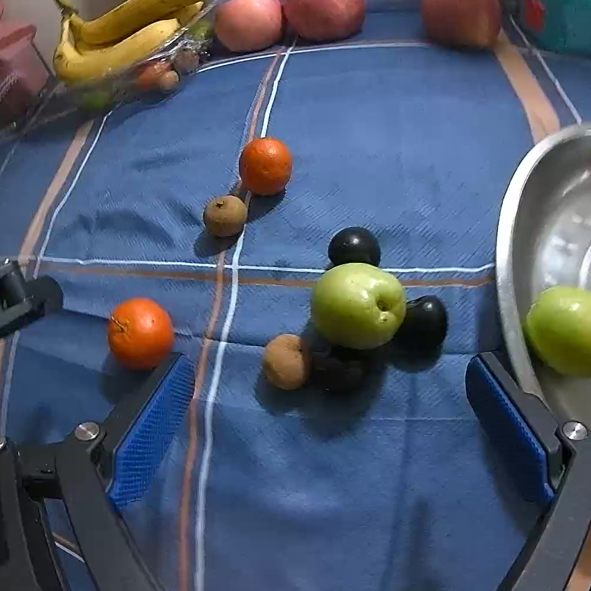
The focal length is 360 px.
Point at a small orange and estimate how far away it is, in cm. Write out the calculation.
Pixel: (265, 165)
Opposite edges: (265, 138), (265, 195)
Apparent size = 195 - 138 = 57 px
Physical size ≈ 3.5 cm
Depth = focal length * physical size / apparent size = 360 * 3.5 / 57 = 22.1 cm
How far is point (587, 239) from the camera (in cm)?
17.5
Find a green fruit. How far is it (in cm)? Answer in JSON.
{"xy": [575, 331], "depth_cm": 12.5}
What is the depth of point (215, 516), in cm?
14.0
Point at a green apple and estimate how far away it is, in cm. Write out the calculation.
Pixel: (357, 303)
Opposite edges: (311, 294), (404, 317)
Apparent size = sqrt((404 - 311)^2 + (317 - 294)^2) = 96 px
Physical size ≈ 3.9 cm
Depth = focal length * physical size / apparent size = 360 * 3.9 / 96 = 14.6 cm
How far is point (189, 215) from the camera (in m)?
0.23
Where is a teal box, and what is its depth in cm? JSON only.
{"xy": [565, 11], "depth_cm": 21.6}
